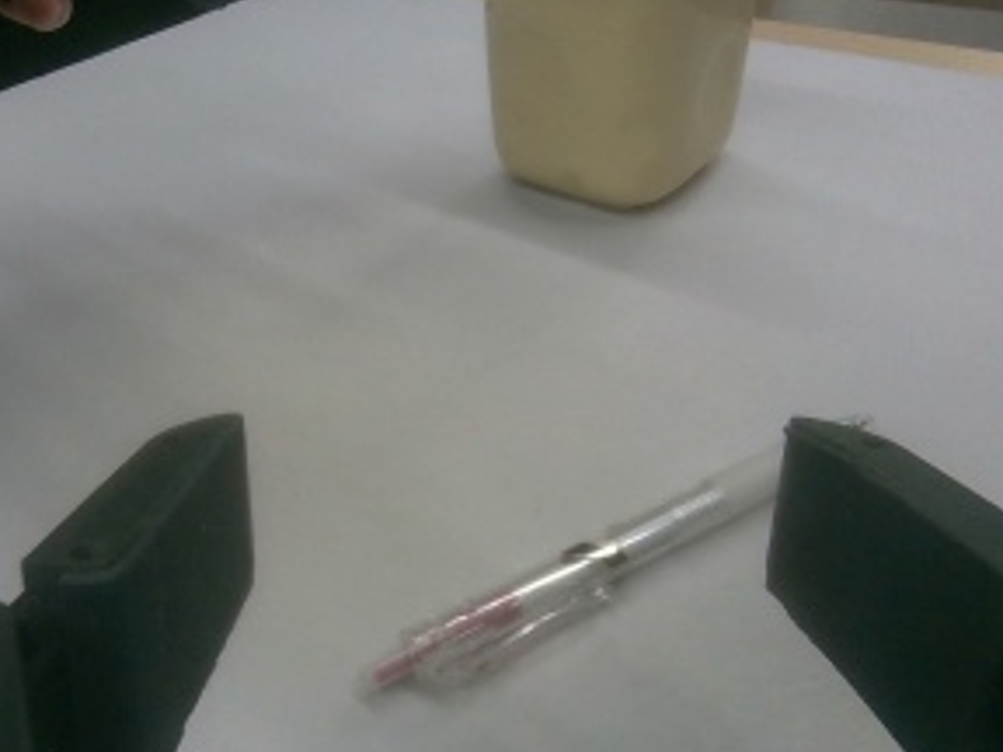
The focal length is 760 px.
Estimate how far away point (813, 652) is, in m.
0.16
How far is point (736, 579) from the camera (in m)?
0.18
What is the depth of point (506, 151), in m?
0.32
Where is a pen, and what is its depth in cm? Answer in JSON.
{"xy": [485, 631], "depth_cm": 17.0}
